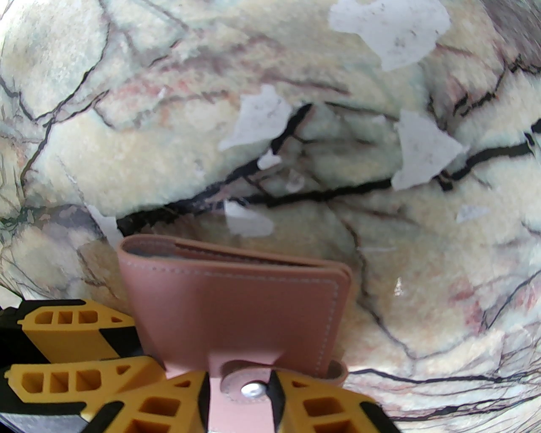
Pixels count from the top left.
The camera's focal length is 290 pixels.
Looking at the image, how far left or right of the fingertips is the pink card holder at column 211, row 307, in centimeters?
left by 1.2

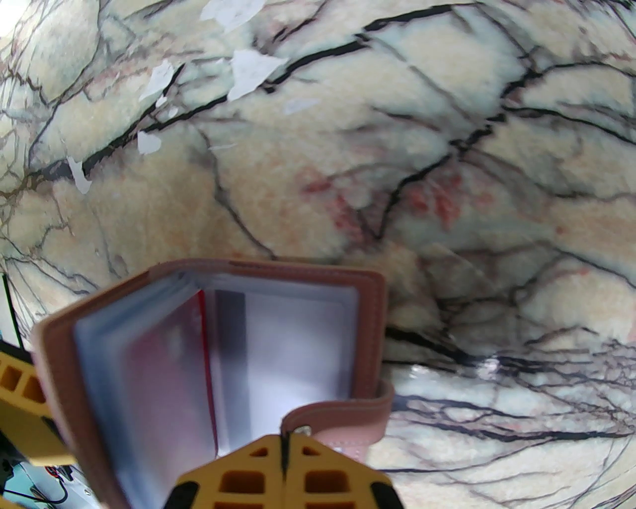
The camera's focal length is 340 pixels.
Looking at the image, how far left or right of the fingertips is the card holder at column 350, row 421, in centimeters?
right by 1.8

